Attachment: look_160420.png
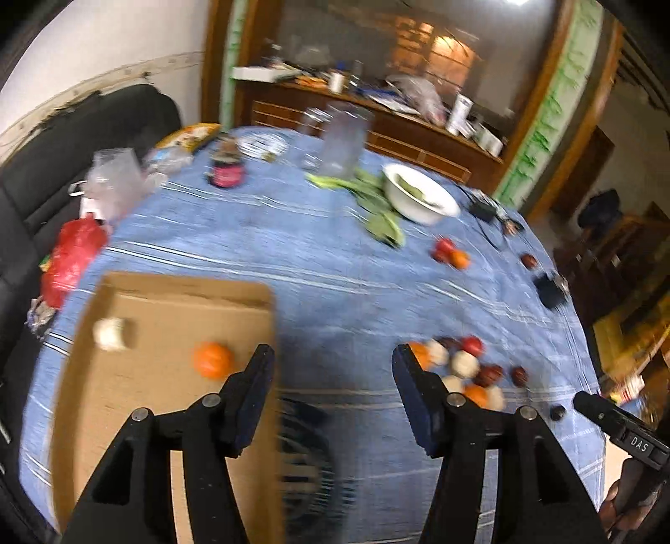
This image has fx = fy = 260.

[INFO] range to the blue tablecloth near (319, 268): 32.4 centimetres
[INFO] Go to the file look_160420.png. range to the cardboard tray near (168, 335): 21.8 centimetres
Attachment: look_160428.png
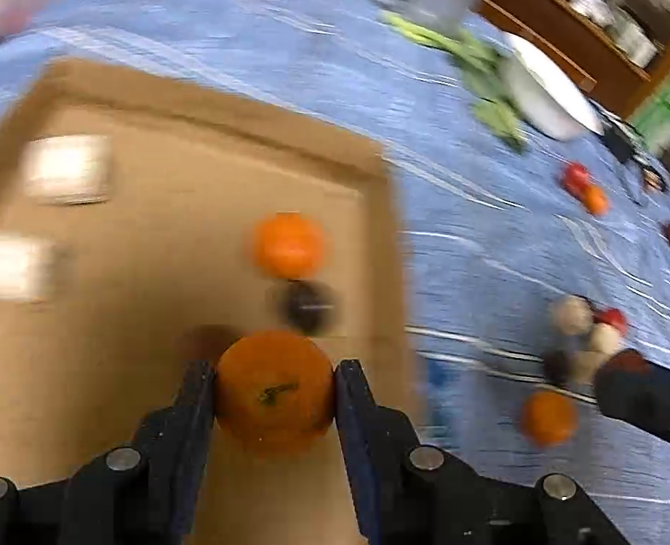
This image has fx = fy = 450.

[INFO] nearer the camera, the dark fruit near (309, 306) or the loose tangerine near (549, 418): the dark fruit
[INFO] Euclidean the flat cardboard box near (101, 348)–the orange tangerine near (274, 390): 9.7 centimetres
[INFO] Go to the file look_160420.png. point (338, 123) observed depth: 37.5 centimetres
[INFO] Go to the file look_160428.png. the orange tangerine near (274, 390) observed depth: 10.9 centimetres
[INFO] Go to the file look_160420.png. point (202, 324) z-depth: 23.7 centimetres
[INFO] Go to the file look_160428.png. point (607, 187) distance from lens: 48.2 centimetres
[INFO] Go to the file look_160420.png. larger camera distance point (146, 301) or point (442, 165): point (442, 165)
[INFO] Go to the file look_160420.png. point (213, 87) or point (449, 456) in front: point (449, 456)
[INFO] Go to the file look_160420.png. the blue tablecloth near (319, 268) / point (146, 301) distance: 21.5 centimetres
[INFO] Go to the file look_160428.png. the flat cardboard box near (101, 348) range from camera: 16.4 centimetres
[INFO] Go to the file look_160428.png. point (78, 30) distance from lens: 24.3 centimetres
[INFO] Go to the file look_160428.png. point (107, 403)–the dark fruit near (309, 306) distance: 9.6 centimetres
